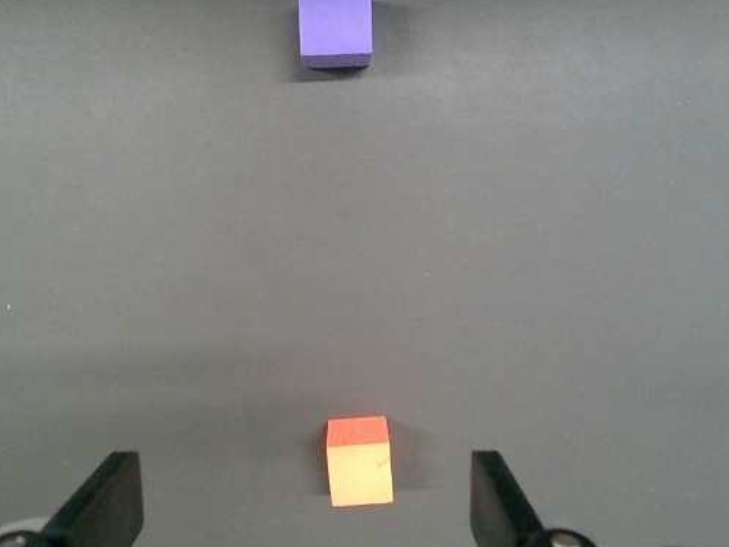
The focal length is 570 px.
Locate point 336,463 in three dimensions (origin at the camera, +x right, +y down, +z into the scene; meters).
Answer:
(-0.028, 0.184, 0.548)

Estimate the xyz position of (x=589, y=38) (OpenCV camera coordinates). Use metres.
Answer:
(0.211, -0.220, 0.538)

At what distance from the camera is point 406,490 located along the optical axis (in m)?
0.611

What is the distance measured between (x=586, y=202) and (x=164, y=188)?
0.416m

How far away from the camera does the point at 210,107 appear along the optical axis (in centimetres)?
53.5

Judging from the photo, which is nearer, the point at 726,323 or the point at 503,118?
the point at 503,118

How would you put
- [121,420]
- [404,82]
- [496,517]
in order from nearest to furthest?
[496,517]
[404,82]
[121,420]

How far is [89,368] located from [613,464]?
1.849 feet

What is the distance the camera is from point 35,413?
1.911 ft

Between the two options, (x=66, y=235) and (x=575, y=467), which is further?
(x=575, y=467)

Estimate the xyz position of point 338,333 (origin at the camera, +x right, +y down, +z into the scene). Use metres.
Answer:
(-0.027, 0.061, 0.578)

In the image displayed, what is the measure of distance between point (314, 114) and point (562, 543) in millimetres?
487

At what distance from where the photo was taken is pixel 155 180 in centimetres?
54.5

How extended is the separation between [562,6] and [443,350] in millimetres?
347

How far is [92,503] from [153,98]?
48.9cm

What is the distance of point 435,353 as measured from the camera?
58.5 cm

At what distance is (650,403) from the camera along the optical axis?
60.2cm

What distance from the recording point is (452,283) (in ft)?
1.881

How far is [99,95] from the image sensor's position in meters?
0.529

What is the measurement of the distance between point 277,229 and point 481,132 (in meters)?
0.220

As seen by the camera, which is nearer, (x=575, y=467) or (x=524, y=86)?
(x=524, y=86)

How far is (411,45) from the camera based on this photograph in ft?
1.749

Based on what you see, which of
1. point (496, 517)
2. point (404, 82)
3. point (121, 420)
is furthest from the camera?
point (121, 420)
